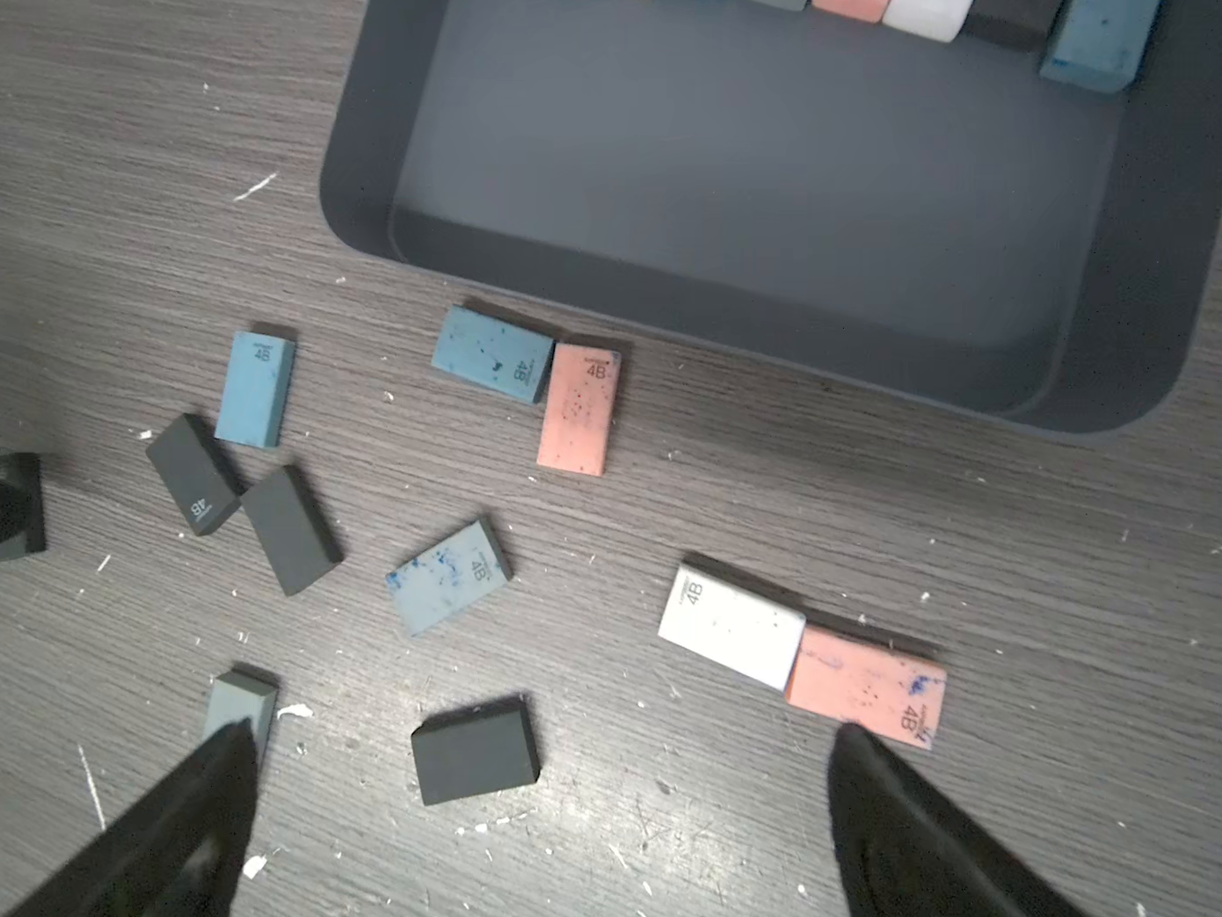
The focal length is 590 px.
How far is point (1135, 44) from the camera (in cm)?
18.8
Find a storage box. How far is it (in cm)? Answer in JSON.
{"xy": [742, 185], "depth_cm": 22.1}
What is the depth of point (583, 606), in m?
0.224
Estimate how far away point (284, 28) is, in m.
0.276
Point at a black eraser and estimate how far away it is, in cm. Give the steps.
Position in the image: (473, 750)
Edges: (414, 761), (536, 737)
Span in pixels = sqrt((536 - 414)^2 + (761 - 737)^2) = 124 px
True span: about 4.8 cm
Distance from the camera = focal length * true span / span in pixels = 590 * 4.8 / 124 = 22.8 cm
